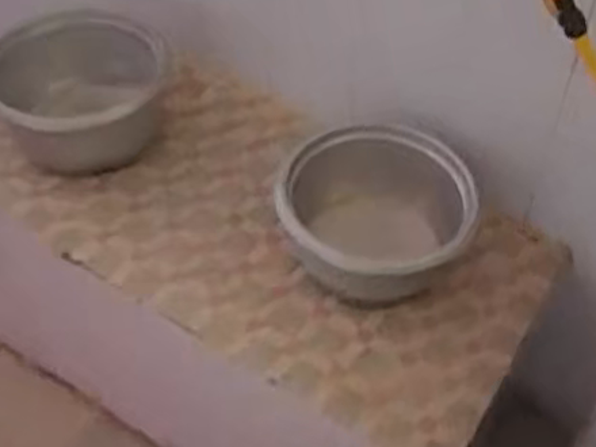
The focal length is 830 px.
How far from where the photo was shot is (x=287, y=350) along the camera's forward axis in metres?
1.073

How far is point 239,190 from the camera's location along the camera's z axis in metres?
1.242

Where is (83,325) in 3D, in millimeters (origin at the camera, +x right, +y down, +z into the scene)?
(-362, 170, 1504)

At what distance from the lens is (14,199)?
4.025 feet

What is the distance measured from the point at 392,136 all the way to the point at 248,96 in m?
0.305

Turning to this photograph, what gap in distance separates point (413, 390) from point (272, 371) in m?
0.175

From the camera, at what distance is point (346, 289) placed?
1.092 meters

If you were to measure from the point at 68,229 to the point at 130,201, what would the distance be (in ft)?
0.310

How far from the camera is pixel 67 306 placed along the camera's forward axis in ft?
4.825

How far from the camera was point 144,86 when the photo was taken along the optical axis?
1.340 metres

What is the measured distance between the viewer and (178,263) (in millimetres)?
1159

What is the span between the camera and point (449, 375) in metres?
1.046

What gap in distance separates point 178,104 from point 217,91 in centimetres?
6.9

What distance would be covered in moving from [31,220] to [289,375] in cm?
41.9

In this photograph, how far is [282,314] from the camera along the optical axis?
1093 millimetres

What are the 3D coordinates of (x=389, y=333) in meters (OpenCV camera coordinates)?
(0.122, 0.141, 1.093)

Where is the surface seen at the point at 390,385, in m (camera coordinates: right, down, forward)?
(0.117, 0.197, 1.039)
